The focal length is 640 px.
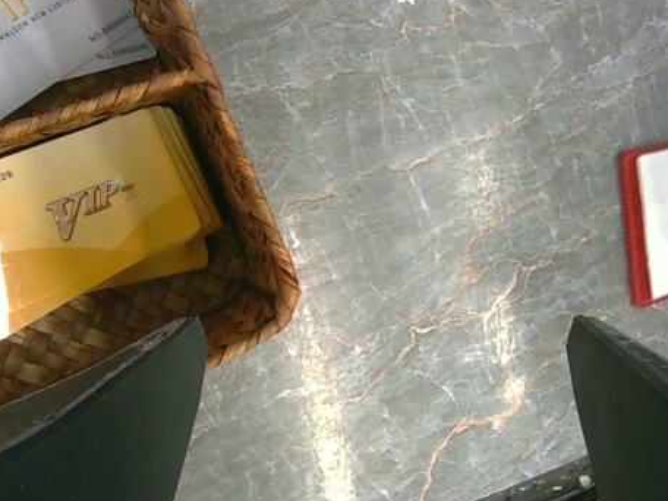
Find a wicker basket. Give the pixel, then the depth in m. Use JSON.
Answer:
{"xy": [249, 199], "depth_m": 0.235}

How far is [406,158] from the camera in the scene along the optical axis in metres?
0.336

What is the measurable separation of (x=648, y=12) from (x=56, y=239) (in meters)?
0.370

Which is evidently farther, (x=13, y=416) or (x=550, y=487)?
(x=550, y=487)

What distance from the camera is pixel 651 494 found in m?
0.098

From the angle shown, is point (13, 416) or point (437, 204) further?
point (437, 204)

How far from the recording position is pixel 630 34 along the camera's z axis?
387 millimetres

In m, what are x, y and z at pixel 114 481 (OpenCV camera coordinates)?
(-0.035, 0.037, 0.104)

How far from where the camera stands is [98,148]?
0.258 meters

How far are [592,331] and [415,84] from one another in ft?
0.763

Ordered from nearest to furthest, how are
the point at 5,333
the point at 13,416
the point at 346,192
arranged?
1. the point at 13,416
2. the point at 5,333
3. the point at 346,192

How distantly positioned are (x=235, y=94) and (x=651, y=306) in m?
0.303

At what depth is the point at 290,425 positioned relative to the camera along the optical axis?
1.061 feet

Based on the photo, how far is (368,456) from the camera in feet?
1.117

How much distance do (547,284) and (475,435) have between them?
0.100 meters

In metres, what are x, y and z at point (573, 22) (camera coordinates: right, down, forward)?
(0.144, -0.138, 0.370)

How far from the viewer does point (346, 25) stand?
31.9cm

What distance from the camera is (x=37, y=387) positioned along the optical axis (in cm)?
27.9
